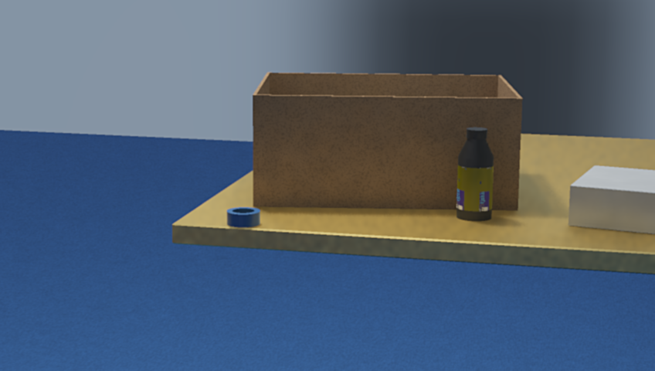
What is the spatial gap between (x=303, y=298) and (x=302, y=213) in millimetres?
2045

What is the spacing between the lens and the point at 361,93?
219.8 cm

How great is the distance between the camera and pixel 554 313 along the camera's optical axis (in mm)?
3793

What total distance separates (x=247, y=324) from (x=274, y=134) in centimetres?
181.6

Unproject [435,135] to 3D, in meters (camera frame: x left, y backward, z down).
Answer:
(-0.161, -1.911, -0.074)

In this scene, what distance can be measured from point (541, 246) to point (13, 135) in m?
5.520

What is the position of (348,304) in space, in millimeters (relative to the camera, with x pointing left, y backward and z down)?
(-64, -3859, 359)

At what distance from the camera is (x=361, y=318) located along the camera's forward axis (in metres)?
3.731

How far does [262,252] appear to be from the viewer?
4.468 m

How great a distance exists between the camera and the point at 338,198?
1934 millimetres

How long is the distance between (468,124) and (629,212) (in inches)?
10.72

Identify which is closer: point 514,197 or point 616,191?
point 616,191

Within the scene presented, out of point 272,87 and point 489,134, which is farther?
point 272,87

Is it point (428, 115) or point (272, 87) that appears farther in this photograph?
point (272, 87)

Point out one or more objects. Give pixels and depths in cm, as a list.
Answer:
- bottle (475, 178): 184.4 cm

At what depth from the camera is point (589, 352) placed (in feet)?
11.322

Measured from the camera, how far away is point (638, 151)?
2455 millimetres

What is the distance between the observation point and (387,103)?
1903mm
